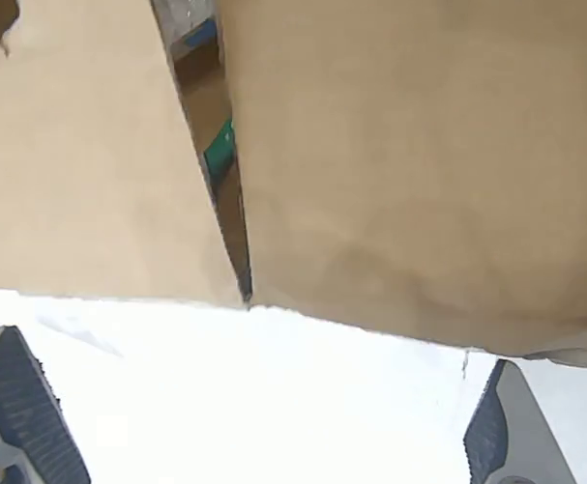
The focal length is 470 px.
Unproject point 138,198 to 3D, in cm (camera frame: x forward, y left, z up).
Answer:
(17.0, 5.6, 1.6)

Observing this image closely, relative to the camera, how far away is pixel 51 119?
6.77 inches

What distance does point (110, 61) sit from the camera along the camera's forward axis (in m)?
0.150

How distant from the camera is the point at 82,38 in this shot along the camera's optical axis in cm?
15.0

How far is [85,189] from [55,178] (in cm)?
1.6

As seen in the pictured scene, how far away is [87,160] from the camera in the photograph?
0.173 meters

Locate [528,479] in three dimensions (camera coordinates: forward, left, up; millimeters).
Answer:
(84, -46, -45)

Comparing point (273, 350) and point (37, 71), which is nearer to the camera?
point (37, 71)

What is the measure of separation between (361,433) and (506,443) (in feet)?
0.896

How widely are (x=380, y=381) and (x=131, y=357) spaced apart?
10.44 inches

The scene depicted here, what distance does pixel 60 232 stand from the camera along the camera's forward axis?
0.200 metres

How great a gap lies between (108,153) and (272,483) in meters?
0.351

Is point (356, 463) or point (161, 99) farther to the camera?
point (356, 463)

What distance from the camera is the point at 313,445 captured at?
37.1cm

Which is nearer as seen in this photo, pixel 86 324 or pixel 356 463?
pixel 356 463

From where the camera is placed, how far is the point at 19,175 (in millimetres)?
196

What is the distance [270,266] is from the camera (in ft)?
0.516

